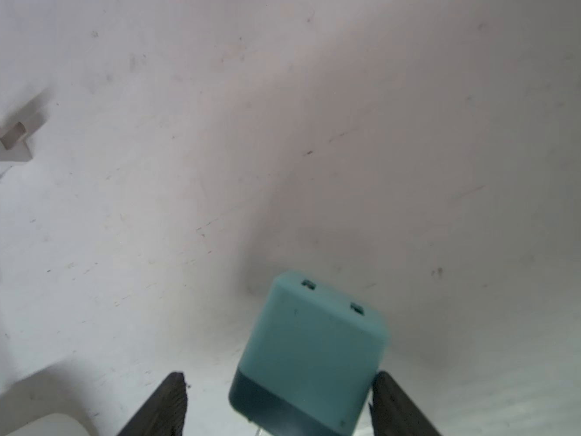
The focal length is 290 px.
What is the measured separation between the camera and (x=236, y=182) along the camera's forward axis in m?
0.125

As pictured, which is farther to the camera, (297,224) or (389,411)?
(297,224)

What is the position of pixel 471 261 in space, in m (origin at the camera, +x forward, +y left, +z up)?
(0.105, -0.063, -0.014)

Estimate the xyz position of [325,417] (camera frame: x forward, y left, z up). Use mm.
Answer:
(88, -10, -56)

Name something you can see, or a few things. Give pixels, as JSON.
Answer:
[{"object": "teal plug", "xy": [310, 351]}]

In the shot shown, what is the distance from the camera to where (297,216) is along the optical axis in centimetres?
11.9

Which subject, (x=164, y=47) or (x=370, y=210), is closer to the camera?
(x=370, y=210)

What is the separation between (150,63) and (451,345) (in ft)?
0.549

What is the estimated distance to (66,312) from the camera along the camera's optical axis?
143 millimetres

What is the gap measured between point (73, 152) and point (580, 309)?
8.51 inches

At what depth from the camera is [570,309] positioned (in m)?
0.099

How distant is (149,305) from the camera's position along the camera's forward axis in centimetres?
13.3

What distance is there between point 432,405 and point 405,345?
0.021 metres

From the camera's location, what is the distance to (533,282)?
0.101 meters

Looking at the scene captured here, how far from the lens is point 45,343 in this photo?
14.5cm

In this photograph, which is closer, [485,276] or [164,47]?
[485,276]

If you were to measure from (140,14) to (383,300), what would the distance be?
0.162 m

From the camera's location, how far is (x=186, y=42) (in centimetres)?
13.1
